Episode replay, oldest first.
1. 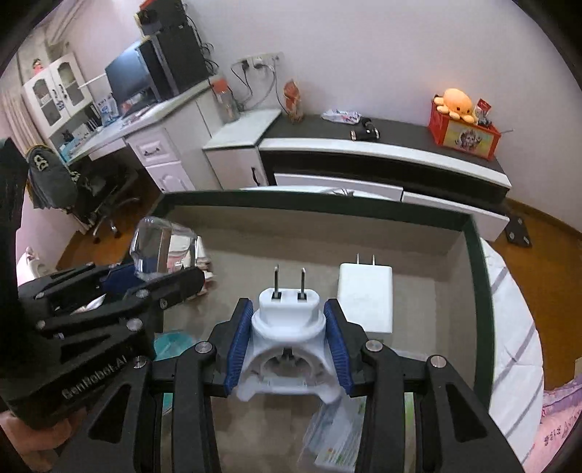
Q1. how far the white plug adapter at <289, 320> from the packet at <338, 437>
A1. roughly 7.4 centimeters

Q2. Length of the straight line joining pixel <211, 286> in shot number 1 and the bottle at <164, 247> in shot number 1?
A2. About 7.0 centimeters apart.

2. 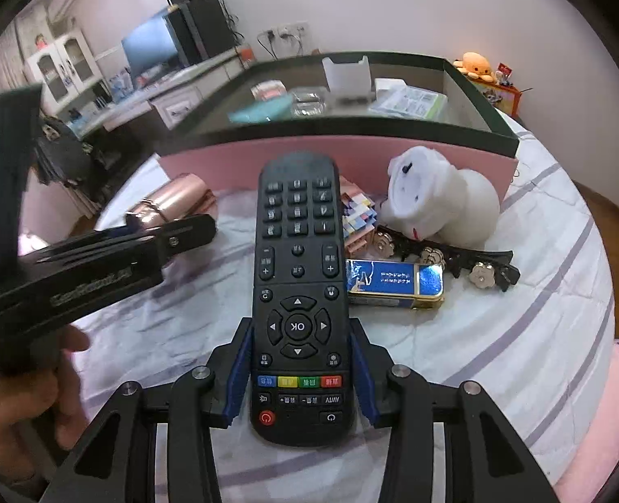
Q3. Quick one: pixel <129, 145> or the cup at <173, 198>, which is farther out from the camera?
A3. Pixel <129, 145> is further.

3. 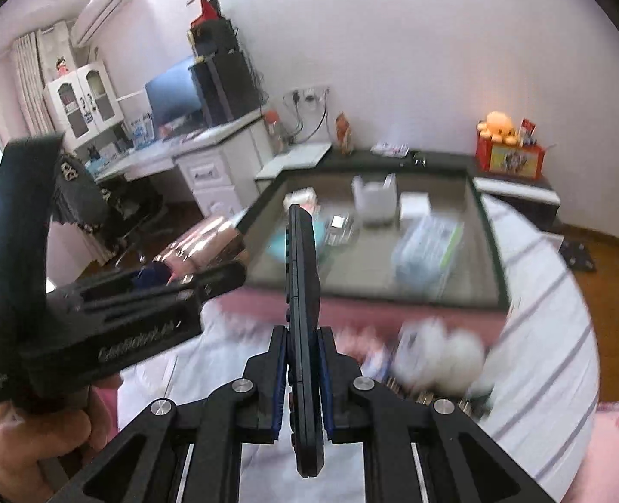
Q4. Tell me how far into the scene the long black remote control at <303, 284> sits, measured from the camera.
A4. About 11.5 centimeters.

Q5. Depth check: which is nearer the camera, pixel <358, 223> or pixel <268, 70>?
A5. It's pixel <358, 223>.

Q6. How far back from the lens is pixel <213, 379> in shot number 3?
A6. I'd estimate 21.6 centimeters.

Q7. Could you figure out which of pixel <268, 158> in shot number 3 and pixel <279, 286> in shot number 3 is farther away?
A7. I'd go with pixel <268, 158> in shot number 3.

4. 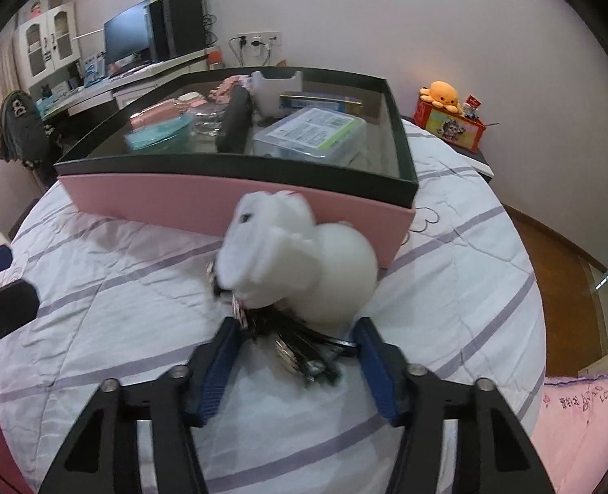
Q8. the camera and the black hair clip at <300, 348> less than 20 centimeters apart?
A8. yes

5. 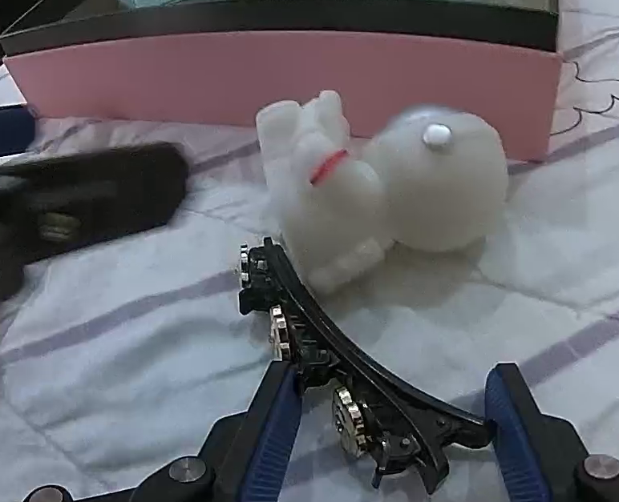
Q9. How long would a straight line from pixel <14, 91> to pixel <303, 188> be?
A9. Approximately 28.5 centimeters.

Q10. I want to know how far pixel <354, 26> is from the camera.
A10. Somewhere near 15.1 centimeters.

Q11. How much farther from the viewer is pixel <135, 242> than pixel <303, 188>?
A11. 5.6 centimeters.

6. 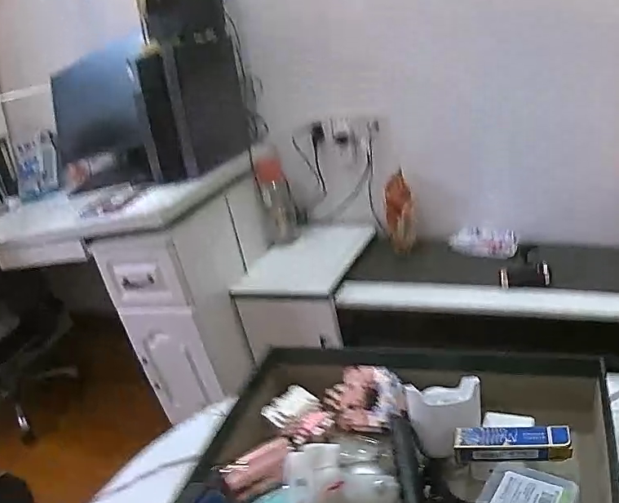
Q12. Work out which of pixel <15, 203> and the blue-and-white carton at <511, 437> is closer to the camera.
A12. The blue-and-white carton at <511, 437>, it seems.

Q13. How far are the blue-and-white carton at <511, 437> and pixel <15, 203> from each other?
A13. I'd say 238.8 centimeters.

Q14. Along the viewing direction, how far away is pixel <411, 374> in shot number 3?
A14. It's roughly 15.2 centimeters from the lens.

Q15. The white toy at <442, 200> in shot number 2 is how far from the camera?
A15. It's about 10.1 centimeters away.

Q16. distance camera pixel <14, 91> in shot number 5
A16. It's about 29.1 centimeters away.

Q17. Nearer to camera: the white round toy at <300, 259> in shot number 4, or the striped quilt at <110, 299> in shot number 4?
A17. Should be the white round toy.

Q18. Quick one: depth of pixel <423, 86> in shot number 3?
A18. Estimated at 102.6 centimeters.

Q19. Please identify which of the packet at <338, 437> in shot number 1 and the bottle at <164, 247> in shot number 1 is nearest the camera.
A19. The packet.

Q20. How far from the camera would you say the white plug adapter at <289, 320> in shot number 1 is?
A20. It's roughly 10.0 centimeters from the lens.

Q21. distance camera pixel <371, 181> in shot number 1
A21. Roughly 89.2 centimeters from the viewpoint.

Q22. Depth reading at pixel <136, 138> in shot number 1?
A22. Around 78.9 centimeters.

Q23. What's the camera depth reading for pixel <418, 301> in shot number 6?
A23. Pixel <418, 301> in shot number 6 sits about 116.9 centimeters away.

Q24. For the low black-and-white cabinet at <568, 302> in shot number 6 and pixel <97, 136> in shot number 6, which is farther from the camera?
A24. It's pixel <97, 136> in shot number 6.

